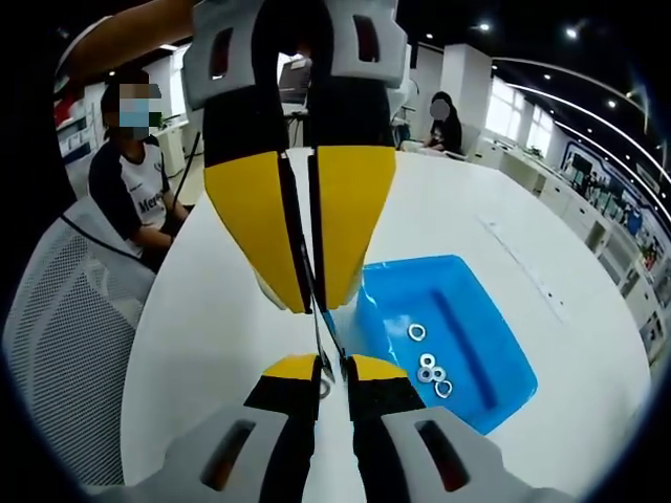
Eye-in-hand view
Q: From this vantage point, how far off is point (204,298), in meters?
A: 0.214
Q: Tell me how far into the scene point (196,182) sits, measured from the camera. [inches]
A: 87.9
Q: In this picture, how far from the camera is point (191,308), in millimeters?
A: 201
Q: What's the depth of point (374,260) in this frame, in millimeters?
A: 280
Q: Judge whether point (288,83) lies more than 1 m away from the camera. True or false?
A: false
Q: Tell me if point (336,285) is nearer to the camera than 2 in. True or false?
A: false
